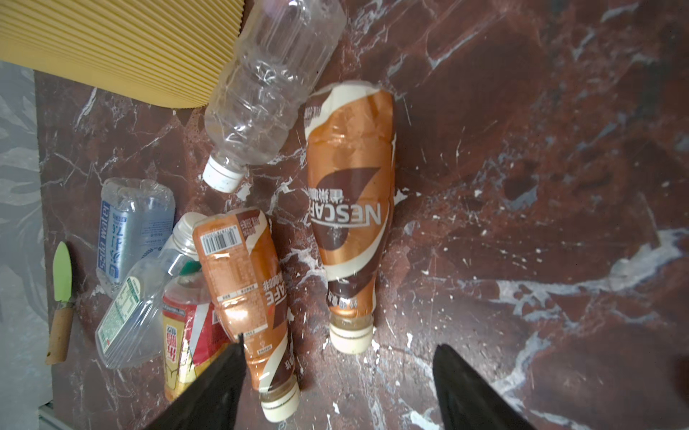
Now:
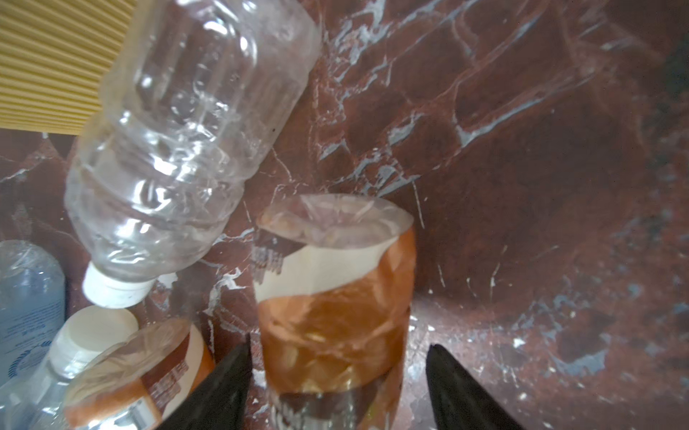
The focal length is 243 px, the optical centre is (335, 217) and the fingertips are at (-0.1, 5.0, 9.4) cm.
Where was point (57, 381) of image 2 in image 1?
[178, 253]
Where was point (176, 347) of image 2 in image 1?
[253, 209]
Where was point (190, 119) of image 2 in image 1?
[276, 55]
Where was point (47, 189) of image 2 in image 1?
[171, 149]
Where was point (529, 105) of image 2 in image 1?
[471, 36]
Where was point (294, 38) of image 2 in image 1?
[329, 12]
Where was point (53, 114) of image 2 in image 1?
[191, 89]
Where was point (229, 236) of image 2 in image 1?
[286, 156]
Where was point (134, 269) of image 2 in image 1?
[238, 151]
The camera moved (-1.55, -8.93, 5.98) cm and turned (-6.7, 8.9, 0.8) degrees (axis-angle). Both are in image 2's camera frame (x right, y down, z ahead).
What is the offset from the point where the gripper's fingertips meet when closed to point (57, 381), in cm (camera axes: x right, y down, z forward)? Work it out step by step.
Same point in image 1: (178, 253)
Lens distortion: small
With the camera's turn undone = (178, 253) rotated by (6.7, -8.9, -0.8) degrees = (121, 230)
Disparity in y = 230 - 381 = -151 px
Pixels from centre = 230 - 217 = 13 px
Depth = (focal length * move down - pixels from centre * move ahead) / disparity = (243 * (-8.93) - 13 * 5.98) / (-151) = (-2169.99 - 77.74) / (-151) = -2247.73 / (-151) = 14.9 cm
Right of the camera ≈ -17.1 cm
Down from the camera ≈ 9.5 cm
From the fingertips = (right, down, depth) - fingertips = (-17.1, 9.5, 14.9) - (-0.1, 5.0, 9.4) = (-17.0, 4.5, 5.5) cm
Between the fingers? no
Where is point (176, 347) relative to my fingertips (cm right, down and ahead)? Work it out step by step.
Same point in image 1: (253, 209)
Lens distortion: small
With the camera's turn undone = (253, 209) rotated by (6.7, -8.9, -0.8) degrees = (207, 180)
Disparity in y = 180 - 347 = -167 px
Pixels from centre = 180 - 217 = -37 px
Depth = (focal length * move down - pixels from centre * move ahead) / disparity = (243 * (-8.93) - (-37) * 5.98) / (-167) = (-2169.99 - (-221.26)) / (-167) = -1948.73 / (-167) = 11.7 cm
Right of the camera ≈ -7.7 cm
Down from the camera ≈ 5.9 cm
From the fingertips = (right, down, depth) - fingertips = (-7.7, 5.9, 11.7) - (-0.1, 5.0, 9.4) = (-7.6, 0.9, 2.3) cm
Between the fingers? no
